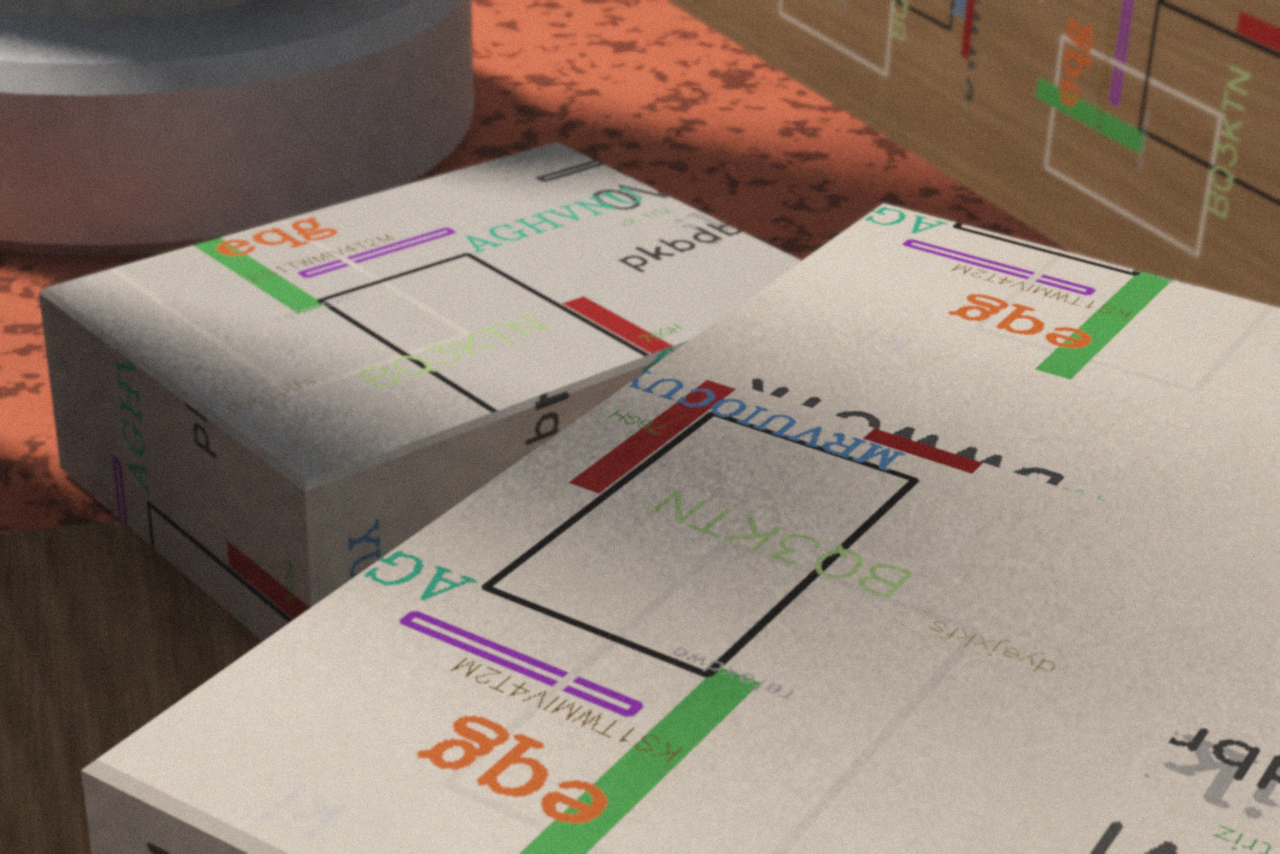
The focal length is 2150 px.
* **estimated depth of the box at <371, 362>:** 277 millimeters
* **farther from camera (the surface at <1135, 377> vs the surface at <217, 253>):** the surface at <217, 253>
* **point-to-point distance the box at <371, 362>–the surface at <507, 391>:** 19 millimeters
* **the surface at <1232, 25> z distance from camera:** 643 millimeters
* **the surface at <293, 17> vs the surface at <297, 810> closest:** the surface at <297, 810>
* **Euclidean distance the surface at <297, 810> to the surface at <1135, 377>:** 95 millimeters
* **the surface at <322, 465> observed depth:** 253 millimeters
